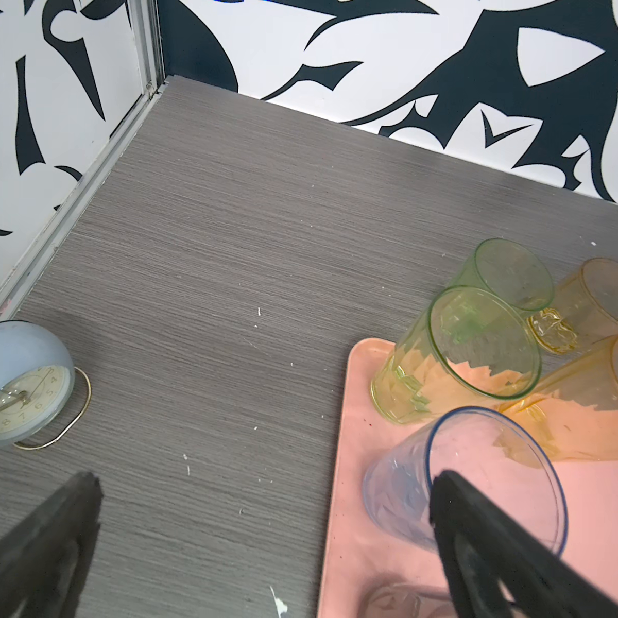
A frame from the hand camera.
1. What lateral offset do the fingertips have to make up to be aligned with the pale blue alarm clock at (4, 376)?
18.0cm to the left
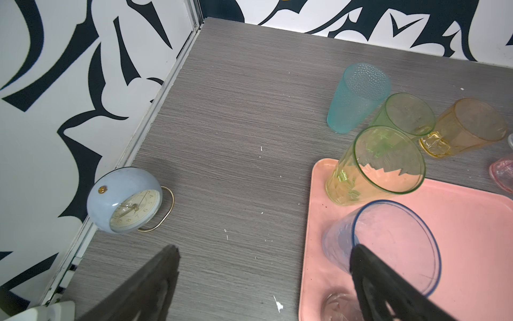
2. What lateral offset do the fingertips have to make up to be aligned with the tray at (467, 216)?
37.5cm to the right
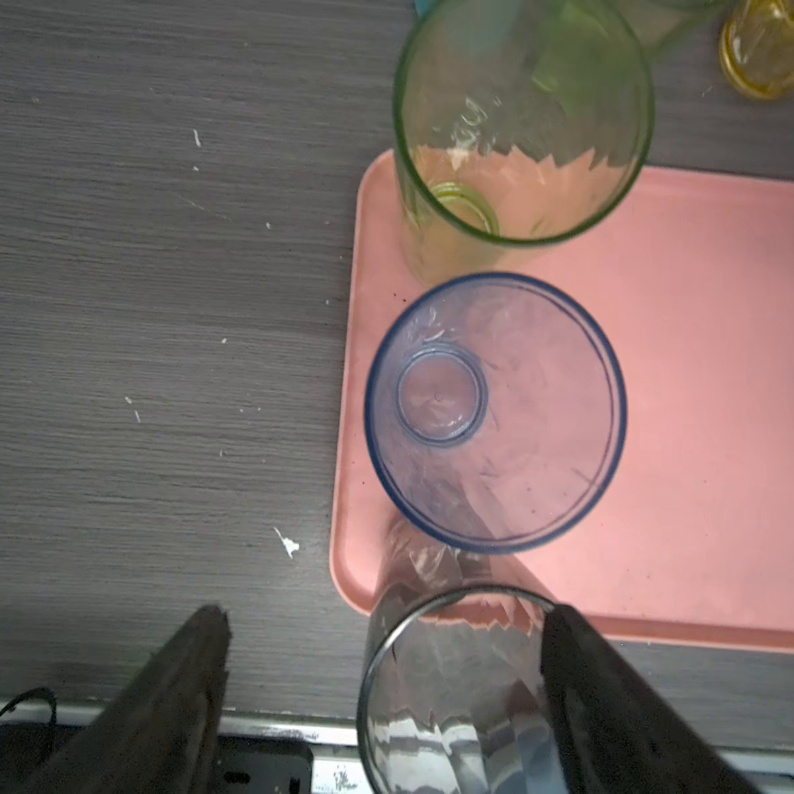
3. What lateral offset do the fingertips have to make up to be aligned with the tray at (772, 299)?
25.6cm to the right
